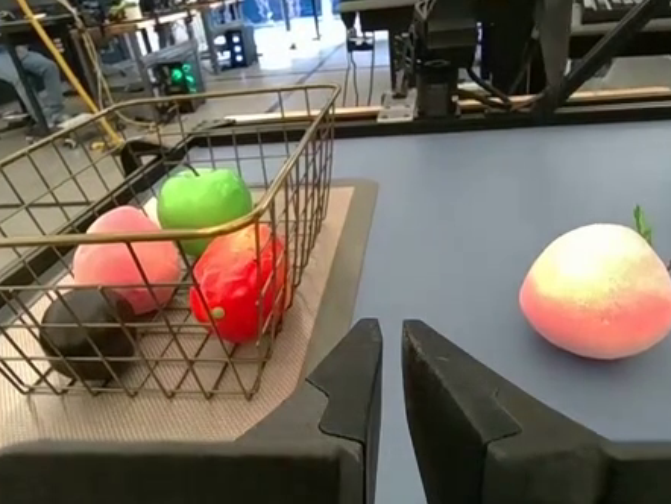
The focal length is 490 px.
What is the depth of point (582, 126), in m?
0.670
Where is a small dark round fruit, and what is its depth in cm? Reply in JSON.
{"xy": [90, 304], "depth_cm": 31.2}
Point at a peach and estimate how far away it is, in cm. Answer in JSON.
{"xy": [600, 296], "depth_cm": 26.2}
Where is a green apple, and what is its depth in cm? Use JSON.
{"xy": [205, 199], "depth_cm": 41.0}
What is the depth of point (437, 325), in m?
0.342
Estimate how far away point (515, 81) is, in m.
0.906
